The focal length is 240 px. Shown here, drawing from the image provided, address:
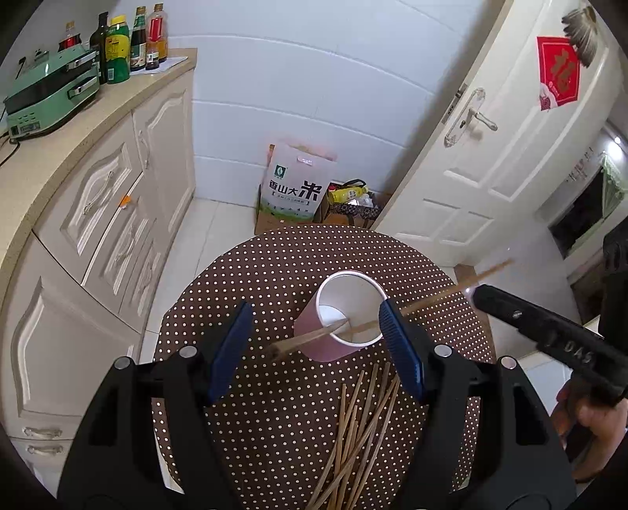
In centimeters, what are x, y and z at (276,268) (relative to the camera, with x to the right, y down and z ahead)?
(-5.6, 3.7, 34.3)

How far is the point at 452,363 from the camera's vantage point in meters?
0.06

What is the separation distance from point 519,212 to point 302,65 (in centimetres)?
133.7

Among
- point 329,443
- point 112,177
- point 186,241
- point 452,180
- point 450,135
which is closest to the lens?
point 329,443

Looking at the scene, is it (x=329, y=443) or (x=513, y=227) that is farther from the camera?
(x=513, y=227)

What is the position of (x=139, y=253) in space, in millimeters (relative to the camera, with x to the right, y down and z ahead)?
(-594, 37, 658)

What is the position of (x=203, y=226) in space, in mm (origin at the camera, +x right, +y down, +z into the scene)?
(-569, -80, 1135)

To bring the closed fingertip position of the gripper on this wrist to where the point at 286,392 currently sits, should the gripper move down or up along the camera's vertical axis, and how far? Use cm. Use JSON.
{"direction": "down", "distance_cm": 14.2}

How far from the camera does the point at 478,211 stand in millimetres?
1001

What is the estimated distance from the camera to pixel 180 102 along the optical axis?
66.8cm

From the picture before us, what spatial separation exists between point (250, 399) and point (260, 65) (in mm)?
940

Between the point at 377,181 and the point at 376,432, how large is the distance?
106.5 cm

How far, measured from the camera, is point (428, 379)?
0.06m

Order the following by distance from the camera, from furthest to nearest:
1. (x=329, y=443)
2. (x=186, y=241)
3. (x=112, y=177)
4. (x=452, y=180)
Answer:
1. (x=186, y=241)
2. (x=452, y=180)
3. (x=112, y=177)
4. (x=329, y=443)

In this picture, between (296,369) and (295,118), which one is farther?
(295,118)

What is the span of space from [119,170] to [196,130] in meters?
0.53

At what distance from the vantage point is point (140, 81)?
1.437 feet

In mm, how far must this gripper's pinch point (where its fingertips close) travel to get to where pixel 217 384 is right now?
74

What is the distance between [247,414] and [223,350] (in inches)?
8.47

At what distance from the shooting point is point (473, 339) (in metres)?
0.35

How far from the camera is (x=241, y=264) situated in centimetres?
32.9

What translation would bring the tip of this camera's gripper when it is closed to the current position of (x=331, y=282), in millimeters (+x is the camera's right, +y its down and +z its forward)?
(15, 5, 108)

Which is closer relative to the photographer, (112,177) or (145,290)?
(112,177)

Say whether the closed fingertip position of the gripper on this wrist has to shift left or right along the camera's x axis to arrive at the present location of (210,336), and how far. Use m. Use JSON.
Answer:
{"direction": "left", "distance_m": 0.040}

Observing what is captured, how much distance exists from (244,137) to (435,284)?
2.984 feet

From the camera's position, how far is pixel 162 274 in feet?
3.00

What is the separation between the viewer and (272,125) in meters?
0.89
